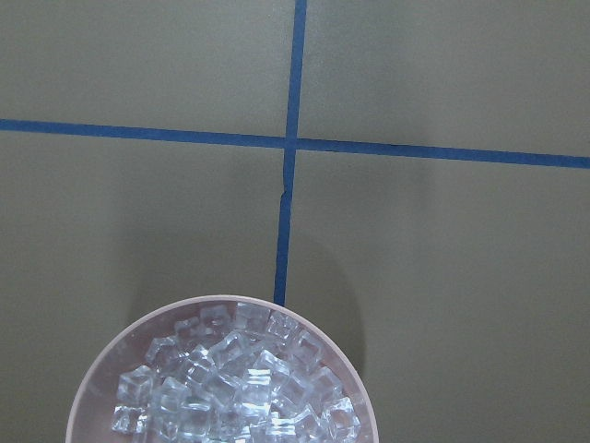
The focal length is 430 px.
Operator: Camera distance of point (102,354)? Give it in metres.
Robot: 0.278 metres
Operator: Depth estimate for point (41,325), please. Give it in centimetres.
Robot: 37.3 centimetres
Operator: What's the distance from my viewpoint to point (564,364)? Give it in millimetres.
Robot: 370 millimetres
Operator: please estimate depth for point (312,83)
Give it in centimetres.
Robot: 38.1 centimetres
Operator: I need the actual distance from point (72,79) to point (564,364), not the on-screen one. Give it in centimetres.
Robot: 50.3 centimetres
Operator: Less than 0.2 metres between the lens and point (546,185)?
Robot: No
